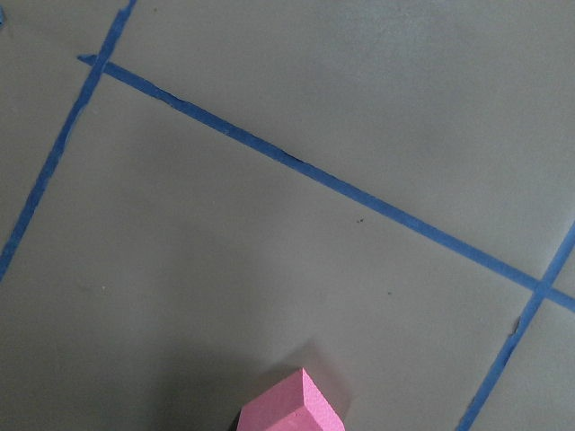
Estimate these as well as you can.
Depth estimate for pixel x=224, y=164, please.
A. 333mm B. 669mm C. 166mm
A
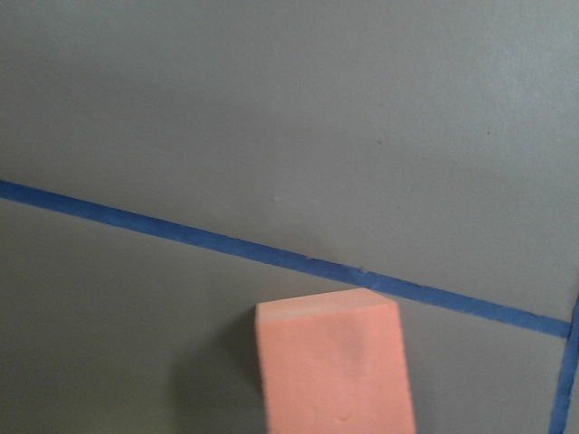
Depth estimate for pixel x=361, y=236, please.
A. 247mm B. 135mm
A
